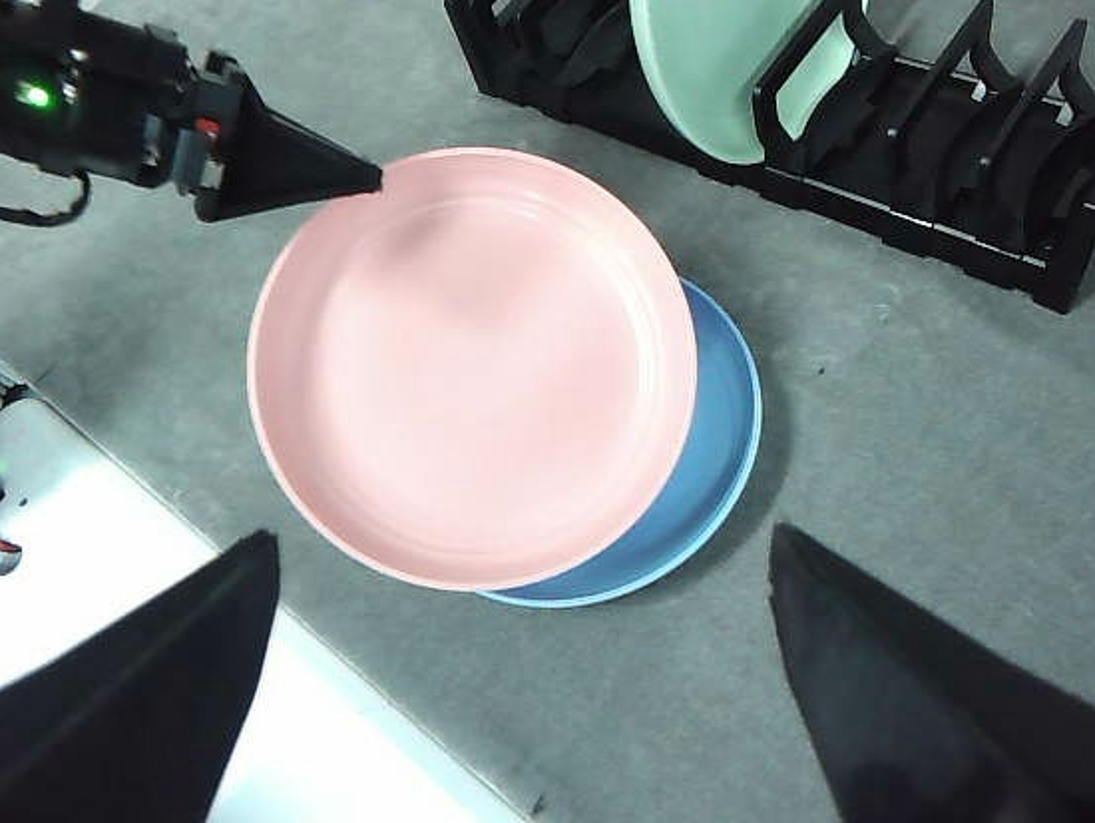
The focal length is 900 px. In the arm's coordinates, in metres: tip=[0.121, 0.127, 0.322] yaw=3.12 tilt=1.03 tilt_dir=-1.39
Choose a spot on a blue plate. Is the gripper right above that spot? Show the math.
Blue plate: at (725, 435)
Spot straight below the gripper: below the picture
Error right in the picture: about 0.010 m
Error up in the picture: about 0.174 m
Picture right, in the arm's axes = (cos(yaw), sin(yaw)) = (cos(3.12), sin(3.12)) = (-1.000, 0.022)
Picture up, in the arm's axes = (-sin(yaw), cos(yaw)) = (-0.022, -1.000)
Move = error right * picture right + error up * picture up = 0.010 * (-1.000, 0.022) + 0.174 * (-0.022, -1.000) = (-0.014, -0.174) m
Target = tip + move = (0.121, 0.127) + (-0.014, -0.174) = (0.107, -0.047) m
Distance to move = sqrt((-0.014)^2 + (-0.174)^2) = 0.175 m
Lined up (within 0.02 m)? 0.175 >= 0.02, so no
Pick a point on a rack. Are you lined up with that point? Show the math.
Rack: at (946, 206)
Spot straight below the gripper: below the picture
Error right in the picture: about 0.138 m
Error up in the picture: about 0.282 m
Picture right, in the arm's axes = (cos(yaw), sin(yaw)) = (cos(3.12), sin(3.12)) = (-1.000, 0.022)
Picture up, in the arm's axes = (-sin(yaw), cos(yaw)) = (-0.022, -1.000)
Move = error right * picture right + error up * picture up = 0.138 * (-1.000, 0.022) + 0.282 * (-0.022, -1.000) = (-0.144, -0.279) m
Target = tip + move = (0.121, 0.127) + (-0.144, -0.279) = (-0.023, -0.152) m
Distance to move = sqrt((-0.144)^2 + (-0.279)^2) = 0.314 m
Lined up (within 0.02 m)? 0.314 >= 0.02, so no
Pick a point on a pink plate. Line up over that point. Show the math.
Pink plate: at (470, 355)
Spot straight below the gripper: below the picture
Error right in the picture: about -0.096 m
Error up in the picture: about 0.195 m
Picture right, in the arm's axes = (cos(yaw), sin(yaw)) = (cos(3.12), sin(3.12)) = (-1.000, 0.022)
Picture up, in the arm's axes = (-sin(yaw), cos(yaw)) = (-0.022, -1.000)
Move = error right * picture right + error up * picture up = -0.096 * (-1.000, 0.022) + 0.195 * (-0.022, -1.000) = (0.092, -0.197) m
Target = tip + move = (0.121, 0.127) + (0.092, -0.197) = (0.213, -0.070) m
Distance to move = sqrt(0.092^2 + (-0.197)^2) = 0.217 m
Lined up already (within 0.02 m)? 0.217 >= 0.02, so no
